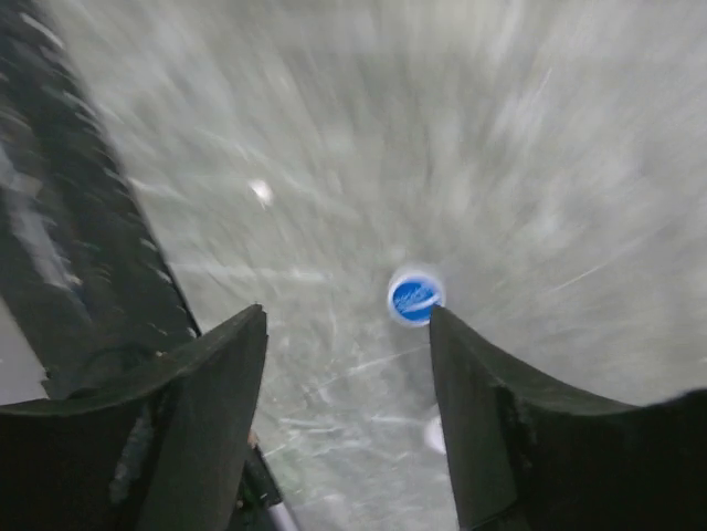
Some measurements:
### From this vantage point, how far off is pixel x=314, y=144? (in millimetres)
224 millimeters

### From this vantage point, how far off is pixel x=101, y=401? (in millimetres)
71 millimeters

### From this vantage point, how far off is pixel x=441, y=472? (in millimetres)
275 millimeters

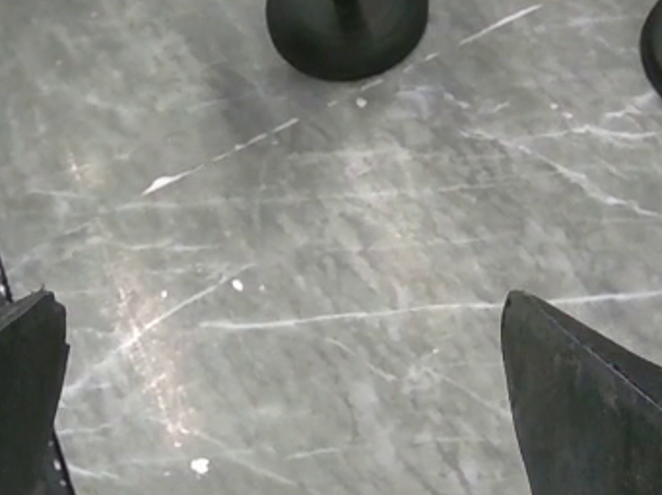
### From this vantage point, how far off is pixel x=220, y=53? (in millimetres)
519 millimeters

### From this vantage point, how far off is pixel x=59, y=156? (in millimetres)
506 millimeters

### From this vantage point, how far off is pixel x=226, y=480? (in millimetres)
432 millimeters

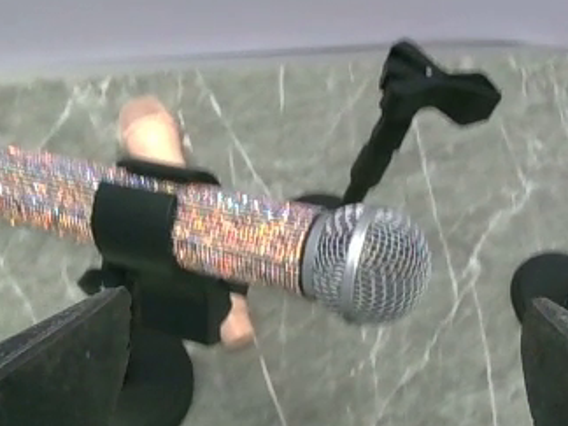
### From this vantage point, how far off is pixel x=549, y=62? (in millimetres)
866 millimeters

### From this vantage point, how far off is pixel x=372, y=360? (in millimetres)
565 millimeters

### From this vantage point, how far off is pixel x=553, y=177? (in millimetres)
742 millimeters

